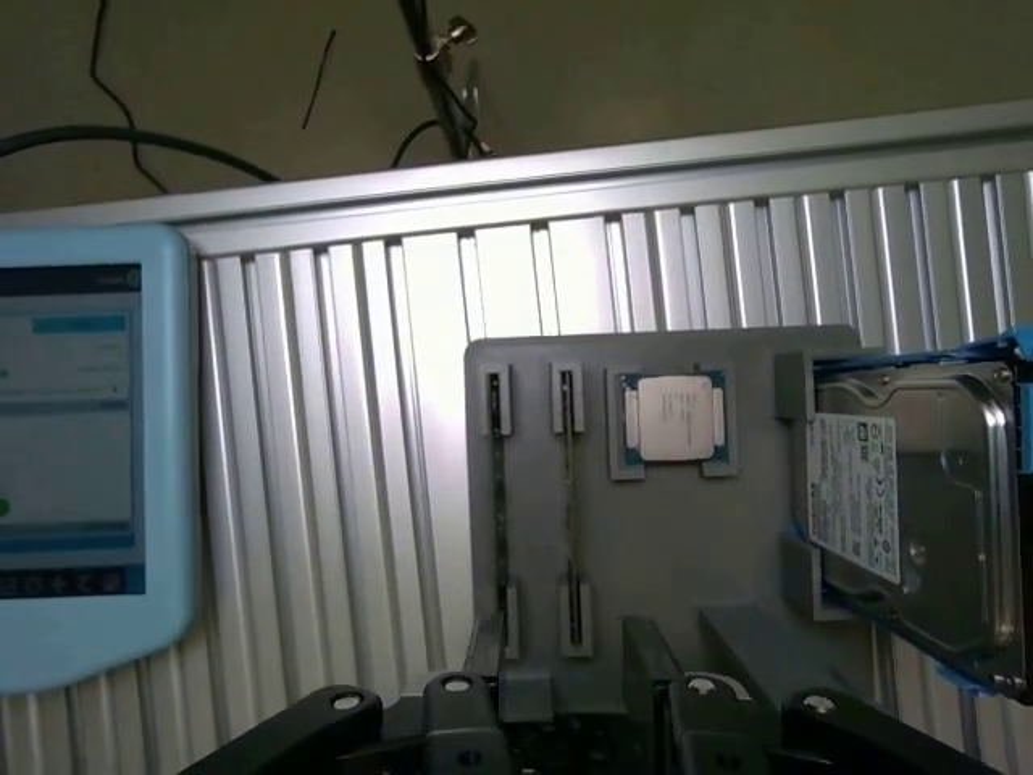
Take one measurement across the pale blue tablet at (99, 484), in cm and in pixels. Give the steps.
Real size ≈ 21.8 cm
Endpoints: (99, 228), (99, 670)
Size in the image = 670 - 228 = 442 px
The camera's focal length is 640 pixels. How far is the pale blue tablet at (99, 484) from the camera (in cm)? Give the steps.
Distance from the camera = focal length × real size / size in the image = 640 × 21.8 / 442 = 31.6 cm
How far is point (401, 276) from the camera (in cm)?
34.6
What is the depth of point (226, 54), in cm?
124.5
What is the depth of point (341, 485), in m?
0.345
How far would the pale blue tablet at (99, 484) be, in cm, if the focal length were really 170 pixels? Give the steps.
Distance from the camera = focal length × real size / size in the image = 170 × 21.8 / 442 = 8.4 cm
